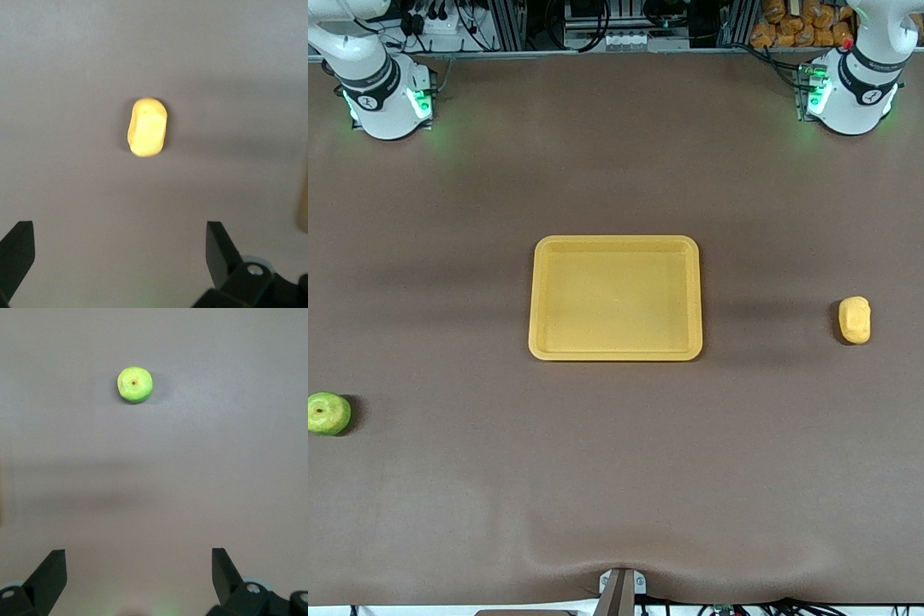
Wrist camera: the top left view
Teleop here, how wide is the potato at pixel (149,128) so I can set the jaws? -> 2 inches
How much does the potato at pixel (149,128) measure along its longest side? -> 4 inches
